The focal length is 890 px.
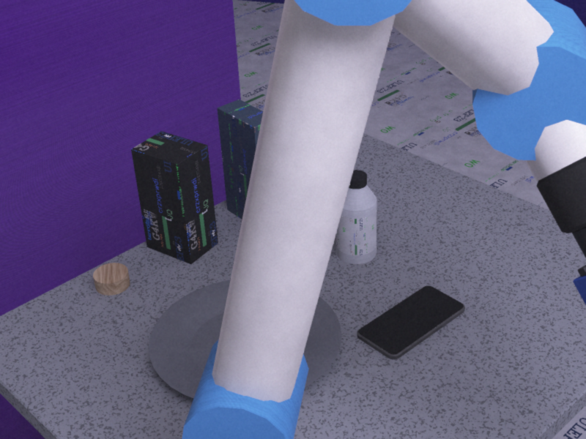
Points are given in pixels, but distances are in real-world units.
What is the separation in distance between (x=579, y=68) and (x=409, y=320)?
0.578 metres

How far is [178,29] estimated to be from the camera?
1653 millimetres

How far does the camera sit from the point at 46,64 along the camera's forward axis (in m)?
1.486

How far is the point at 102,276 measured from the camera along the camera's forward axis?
1220mm

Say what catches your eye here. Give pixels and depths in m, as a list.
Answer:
- cylinder (111, 279): 1.214 m
- bottle (357, 222): 1.214 m

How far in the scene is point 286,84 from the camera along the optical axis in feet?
1.820

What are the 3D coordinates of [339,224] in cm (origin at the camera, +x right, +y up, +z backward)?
(6.5, -0.8, -123.2)

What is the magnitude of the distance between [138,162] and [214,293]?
21.2cm

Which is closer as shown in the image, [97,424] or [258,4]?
[97,424]

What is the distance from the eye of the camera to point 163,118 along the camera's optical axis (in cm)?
170.8

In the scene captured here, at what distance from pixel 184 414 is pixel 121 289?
260 millimetres

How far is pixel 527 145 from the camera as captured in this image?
642mm

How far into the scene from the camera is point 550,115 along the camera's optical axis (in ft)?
2.054

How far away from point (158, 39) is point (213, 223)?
0.499m

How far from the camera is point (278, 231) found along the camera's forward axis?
0.609m

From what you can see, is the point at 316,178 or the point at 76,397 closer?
the point at 316,178

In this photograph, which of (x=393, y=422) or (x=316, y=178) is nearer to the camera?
(x=316, y=178)

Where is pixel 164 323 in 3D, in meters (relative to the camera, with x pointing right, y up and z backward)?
(-0.165, -0.133, -1.140)
